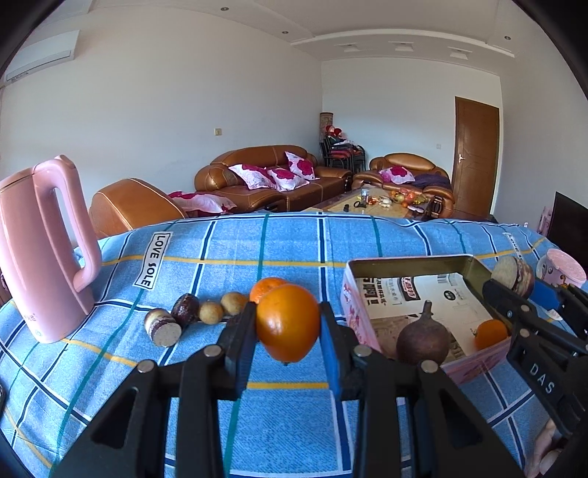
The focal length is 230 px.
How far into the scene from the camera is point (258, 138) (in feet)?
9.368

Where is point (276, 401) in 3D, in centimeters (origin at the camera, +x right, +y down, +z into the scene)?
(-0.8, 11.5, 14.5)

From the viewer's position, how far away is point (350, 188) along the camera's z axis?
10.855ft

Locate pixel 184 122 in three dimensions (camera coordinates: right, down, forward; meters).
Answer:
(-1.112, -1.387, 1.950)

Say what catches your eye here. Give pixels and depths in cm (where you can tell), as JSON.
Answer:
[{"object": "small orange", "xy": [491, 333]}, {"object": "dark round fruit", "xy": [423, 340], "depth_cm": 14.0}, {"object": "pink tin box", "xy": [353, 305], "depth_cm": 19.9}, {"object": "pink kettle", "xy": [40, 250]}]

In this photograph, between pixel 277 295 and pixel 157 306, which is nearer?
pixel 277 295

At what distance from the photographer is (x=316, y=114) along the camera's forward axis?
3767 mm

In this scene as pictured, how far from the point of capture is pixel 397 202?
173.3 cm

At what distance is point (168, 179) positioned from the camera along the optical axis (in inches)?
79.79

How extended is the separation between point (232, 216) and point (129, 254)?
178 mm

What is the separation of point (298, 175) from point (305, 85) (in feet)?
7.352

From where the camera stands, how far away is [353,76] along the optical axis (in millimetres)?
3251

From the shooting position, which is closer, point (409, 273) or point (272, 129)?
point (409, 273)

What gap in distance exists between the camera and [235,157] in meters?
2.385

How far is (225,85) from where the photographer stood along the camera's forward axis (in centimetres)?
216.1

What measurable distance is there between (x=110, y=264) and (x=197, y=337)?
0.224m

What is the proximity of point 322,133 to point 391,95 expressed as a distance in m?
1.580

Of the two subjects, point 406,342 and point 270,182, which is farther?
point 270,182
